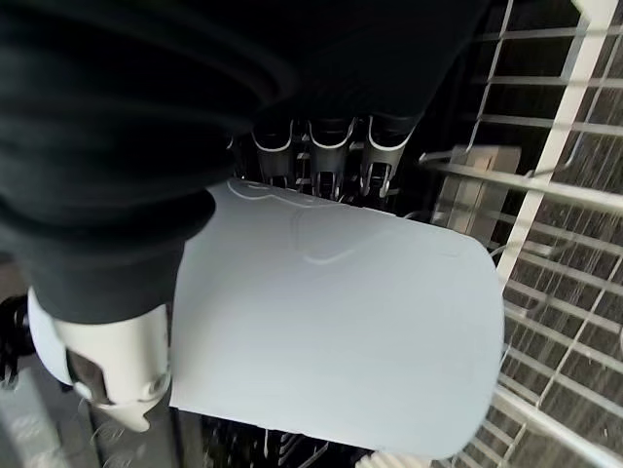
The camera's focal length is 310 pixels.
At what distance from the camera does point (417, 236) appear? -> The camera is separated from point (417, 236) by 11.0 cm.
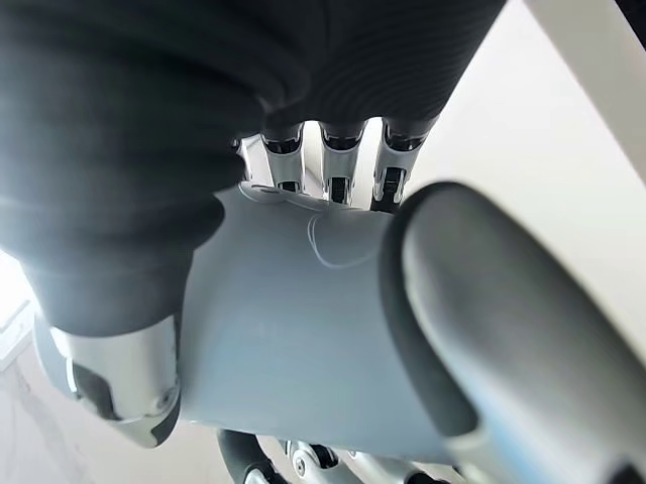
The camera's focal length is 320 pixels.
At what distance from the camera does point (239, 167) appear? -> The camera is separated from point (239, 167) by 6.6 cm.
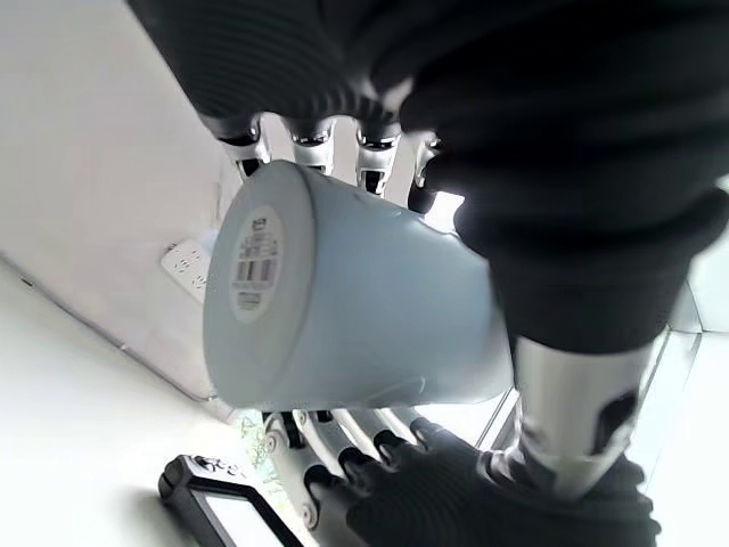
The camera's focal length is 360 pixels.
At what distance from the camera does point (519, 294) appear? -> The camera is separated from point (519, 294) by 7.2 cm.
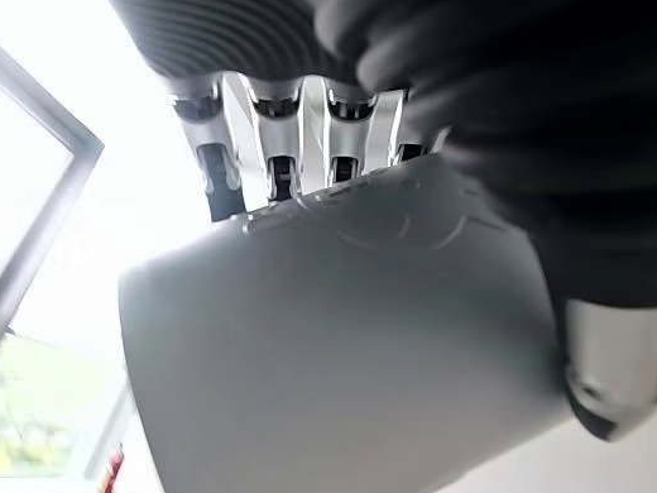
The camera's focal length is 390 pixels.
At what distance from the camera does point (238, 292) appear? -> The camera is separated from point (238, 292) by 9.3 cm.
